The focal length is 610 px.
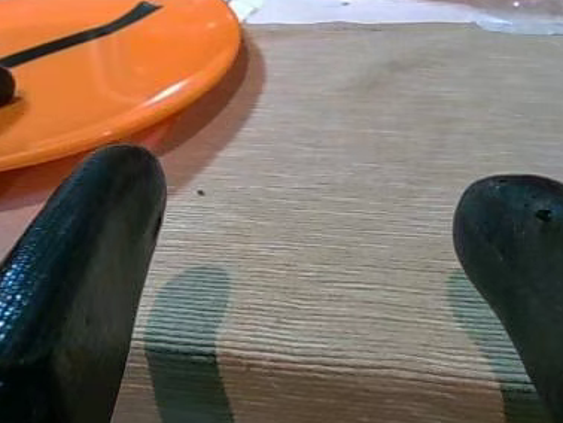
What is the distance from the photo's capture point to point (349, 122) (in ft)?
0.674

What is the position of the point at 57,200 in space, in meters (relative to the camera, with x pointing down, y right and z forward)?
(-0.002, -0.029, 0.078)

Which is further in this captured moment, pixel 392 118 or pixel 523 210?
pixel 392 118

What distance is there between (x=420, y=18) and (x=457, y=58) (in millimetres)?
73

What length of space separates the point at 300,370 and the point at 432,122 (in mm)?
115

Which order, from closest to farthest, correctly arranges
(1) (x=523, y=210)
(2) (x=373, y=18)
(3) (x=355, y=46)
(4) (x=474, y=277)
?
(1) (x=523, y=210) < (4) (x=474, y=277) < (3) (x=355, y=46) < (2) (x=373, y=18)

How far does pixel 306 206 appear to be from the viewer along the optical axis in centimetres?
16.2

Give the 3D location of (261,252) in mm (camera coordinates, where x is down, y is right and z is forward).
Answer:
(10, -5, 146)

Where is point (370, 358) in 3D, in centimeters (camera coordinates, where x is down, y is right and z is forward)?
(2.7, 1.7, 11.7)

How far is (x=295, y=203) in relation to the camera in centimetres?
16.4

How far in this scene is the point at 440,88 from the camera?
8.93 inches

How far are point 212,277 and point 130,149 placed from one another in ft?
0.167

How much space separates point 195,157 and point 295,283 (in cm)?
7.0

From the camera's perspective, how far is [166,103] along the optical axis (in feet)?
0.667

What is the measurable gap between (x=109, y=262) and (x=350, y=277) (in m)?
0.072

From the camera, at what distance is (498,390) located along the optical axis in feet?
0.359

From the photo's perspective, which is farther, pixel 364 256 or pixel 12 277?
pixel 364 256

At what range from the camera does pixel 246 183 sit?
17.5 cm

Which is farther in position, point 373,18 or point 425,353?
point 373,18

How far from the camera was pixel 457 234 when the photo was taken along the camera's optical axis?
0.368 ft

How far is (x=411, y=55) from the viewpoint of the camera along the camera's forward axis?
25.9 centimetres

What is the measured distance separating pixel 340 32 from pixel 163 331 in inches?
8.30

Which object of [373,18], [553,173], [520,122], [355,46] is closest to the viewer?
[553,173]
